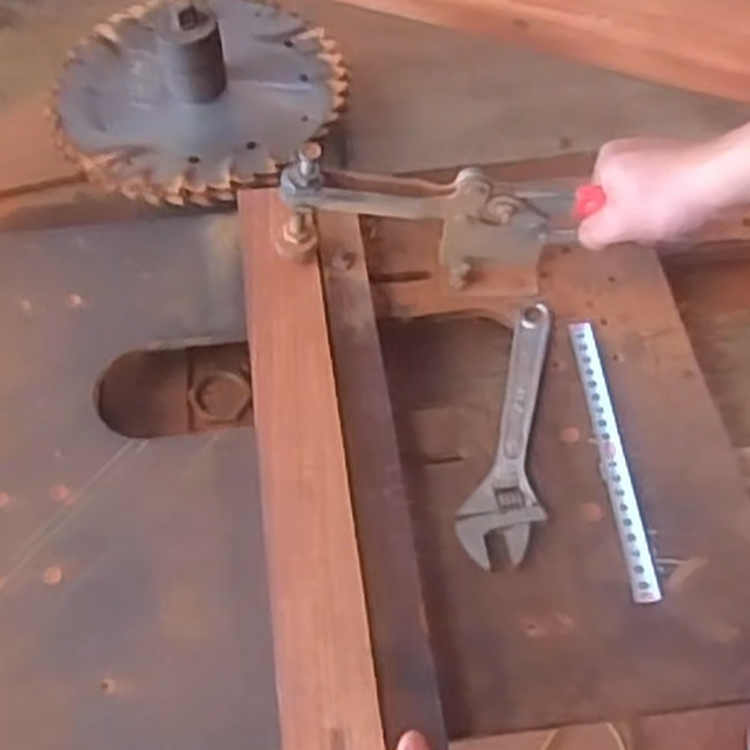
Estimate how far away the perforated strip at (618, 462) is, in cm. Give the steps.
Edge pixels: (577, 322), (650, 603)
Physical size parallel to the image plane ≈ 18.8 cm
Size in pixels = √((650 − 577)² + (603 − 322)²) = 290 px
Focal length ≈ 980 px
Depth = focal length × physical size ÷ size in pixels = 980 × 18.8 ÷ 290 = 63.5 cm
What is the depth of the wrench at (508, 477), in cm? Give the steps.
Edge pixels: (548, 307), (472, 560)
Physical size parallel to the image plane ≈ 17.2 cm
Size in pixels = √((548 − 472)² + (560 − 307)²) = 264 px
Depth = focal length × physical size ÷ size in pixels = 980 × 17.2 ÷ 264 = 63.8 cm
